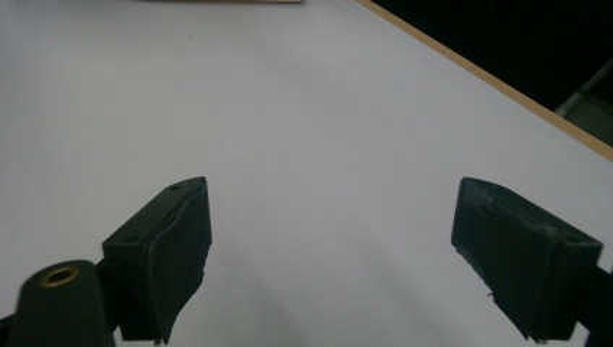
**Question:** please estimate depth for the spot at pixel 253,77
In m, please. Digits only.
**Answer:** 0.267

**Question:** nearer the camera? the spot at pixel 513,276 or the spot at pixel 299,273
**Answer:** spot at pixel 513,276

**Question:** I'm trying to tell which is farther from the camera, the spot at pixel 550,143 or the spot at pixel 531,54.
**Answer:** spot at pixel 531,54

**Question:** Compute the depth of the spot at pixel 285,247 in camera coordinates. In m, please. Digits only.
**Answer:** 0.163

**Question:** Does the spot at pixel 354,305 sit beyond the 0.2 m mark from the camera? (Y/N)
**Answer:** N

